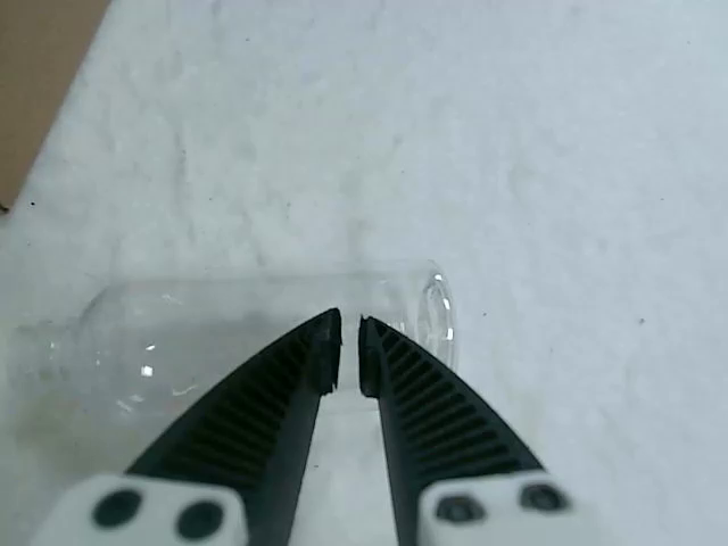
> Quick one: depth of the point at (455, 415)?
10.0 centimeters
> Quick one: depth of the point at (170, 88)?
20.7 centimeters
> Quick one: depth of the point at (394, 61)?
23.0 centimeters
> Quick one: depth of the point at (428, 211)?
20.5 centimeters
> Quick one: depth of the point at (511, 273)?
20.1 centimeters
